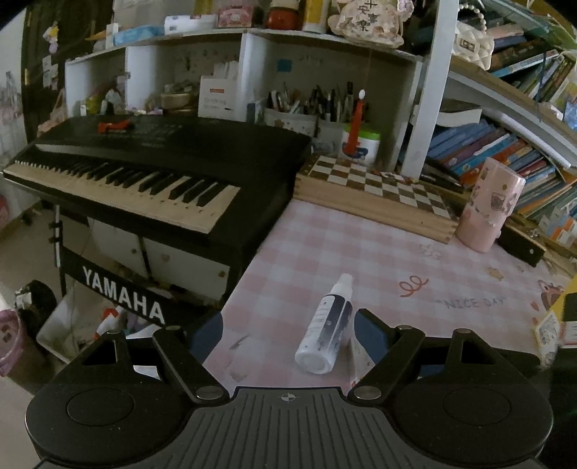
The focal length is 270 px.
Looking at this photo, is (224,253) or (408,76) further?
(408,76)

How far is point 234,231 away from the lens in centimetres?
34.5

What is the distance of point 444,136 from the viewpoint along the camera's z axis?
0.52 meters

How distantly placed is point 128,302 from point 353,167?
74.6 centimetres

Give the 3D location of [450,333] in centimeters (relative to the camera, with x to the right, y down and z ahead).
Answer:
(18.7, 9.9, 26.4)

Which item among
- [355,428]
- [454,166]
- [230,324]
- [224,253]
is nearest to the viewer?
[355,428]

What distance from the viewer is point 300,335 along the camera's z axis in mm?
247

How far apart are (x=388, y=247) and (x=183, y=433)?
38.0cm

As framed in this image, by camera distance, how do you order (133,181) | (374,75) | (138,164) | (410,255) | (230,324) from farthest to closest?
(374,75), (138,164), (133,181), (410,255), (230,324)

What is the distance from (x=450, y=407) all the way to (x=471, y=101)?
0.78 metres

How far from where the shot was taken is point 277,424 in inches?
1.98

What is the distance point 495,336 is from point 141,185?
574 mm

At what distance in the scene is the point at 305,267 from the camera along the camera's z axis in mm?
324

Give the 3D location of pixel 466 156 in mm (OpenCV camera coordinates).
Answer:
(421, -220, 517)

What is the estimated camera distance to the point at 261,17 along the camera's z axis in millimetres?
463

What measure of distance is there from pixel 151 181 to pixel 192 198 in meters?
0.10

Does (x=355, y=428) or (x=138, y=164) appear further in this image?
(x=138, y=164)

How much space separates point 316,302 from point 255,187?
0.21 meters

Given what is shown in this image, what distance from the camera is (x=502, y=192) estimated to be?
345 mm

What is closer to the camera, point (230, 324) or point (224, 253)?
point (230, 324)

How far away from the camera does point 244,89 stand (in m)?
0.58

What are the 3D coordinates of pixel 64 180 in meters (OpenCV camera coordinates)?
(-0.483, -0.146, 0.412)

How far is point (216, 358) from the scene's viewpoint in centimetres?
21.5
